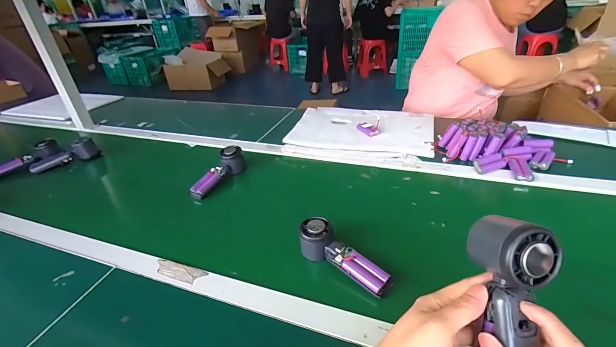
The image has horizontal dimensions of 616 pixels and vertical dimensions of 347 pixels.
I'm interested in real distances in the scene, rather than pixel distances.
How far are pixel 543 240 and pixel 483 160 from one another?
491 millimetres

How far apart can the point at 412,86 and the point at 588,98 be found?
59.6 cm

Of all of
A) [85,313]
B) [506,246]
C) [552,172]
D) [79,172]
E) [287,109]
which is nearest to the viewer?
[506,246]

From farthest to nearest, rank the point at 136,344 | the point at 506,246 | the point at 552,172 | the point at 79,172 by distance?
1. the point at 79,172
2. the point at 552,172
3. the point at 136,344
4. the point at 506,246

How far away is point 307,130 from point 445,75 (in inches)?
18.64

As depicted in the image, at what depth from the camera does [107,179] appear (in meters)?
0.988

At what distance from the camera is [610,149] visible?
27.22 inches

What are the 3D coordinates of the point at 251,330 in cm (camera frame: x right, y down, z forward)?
(-13.4, 37.4, 73.7)

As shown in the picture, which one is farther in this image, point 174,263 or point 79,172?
point 79,172

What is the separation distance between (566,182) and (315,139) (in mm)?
579

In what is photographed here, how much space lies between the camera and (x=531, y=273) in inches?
10.32

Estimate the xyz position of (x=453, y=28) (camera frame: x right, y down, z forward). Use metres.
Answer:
(0.440, -0.438, 0.940)

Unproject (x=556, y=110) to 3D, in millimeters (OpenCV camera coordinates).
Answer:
(910, -231, 1135)

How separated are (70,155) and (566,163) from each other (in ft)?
4.073

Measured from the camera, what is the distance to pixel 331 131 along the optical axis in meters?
0.904

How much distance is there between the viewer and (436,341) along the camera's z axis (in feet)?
0.832

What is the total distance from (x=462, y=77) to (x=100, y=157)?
1.129 m

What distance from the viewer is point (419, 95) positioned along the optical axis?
3.592ft

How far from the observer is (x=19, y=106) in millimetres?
1254

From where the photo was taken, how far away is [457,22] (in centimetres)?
92.5

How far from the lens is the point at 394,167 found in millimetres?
738

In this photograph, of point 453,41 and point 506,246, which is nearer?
point 506,246
